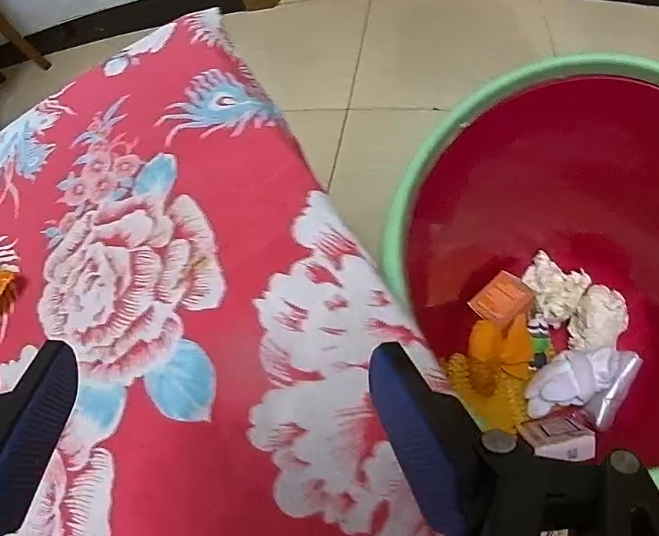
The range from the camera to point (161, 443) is 17.9 cm.
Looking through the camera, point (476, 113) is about 26.7 cm away.
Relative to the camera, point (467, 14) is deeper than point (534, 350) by 70.3 cm.
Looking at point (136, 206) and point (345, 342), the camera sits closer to point (345, 342).
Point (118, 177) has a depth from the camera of 26.6 cm.
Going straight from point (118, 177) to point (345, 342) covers 17.8 cm.
